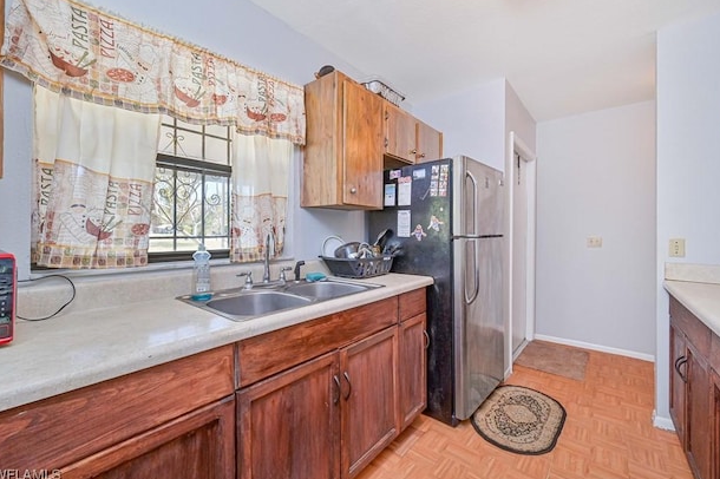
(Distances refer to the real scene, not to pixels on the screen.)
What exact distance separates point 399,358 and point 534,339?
2.57 metres

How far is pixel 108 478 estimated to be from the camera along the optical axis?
2.51 feet

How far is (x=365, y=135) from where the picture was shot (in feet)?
6.66

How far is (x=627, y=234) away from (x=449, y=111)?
2.11m

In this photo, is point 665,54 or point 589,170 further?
point 589,170

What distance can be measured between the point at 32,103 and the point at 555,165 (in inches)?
159

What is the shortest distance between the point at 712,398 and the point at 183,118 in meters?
2.43

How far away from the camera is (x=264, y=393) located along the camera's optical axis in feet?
3.53

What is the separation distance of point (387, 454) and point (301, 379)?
90cm

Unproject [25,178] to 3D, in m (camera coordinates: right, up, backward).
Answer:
(-1.16, 0.21, -1.10)

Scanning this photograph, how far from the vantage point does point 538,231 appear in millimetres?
3581

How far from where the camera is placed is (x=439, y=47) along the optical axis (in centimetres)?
219

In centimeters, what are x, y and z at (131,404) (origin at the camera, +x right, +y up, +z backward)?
(-56, -40, -78)

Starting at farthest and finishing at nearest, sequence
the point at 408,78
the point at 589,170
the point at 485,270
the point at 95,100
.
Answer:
the point at 589,170, the point at 408,78, the point at 485,270, the point at 95,100

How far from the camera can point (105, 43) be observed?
4.00ft

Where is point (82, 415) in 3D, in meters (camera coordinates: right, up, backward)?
(-0.62, -0.39, -0.71)

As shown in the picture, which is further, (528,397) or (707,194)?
(528,397)

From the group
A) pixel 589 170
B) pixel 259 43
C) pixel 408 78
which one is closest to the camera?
pixel 259 43

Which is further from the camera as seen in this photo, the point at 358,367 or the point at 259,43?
the point at 259,43

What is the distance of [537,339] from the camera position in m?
3.58

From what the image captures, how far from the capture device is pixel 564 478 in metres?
1.57

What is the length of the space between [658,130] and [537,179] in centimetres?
157

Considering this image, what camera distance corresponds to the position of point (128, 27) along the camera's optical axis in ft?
4.20
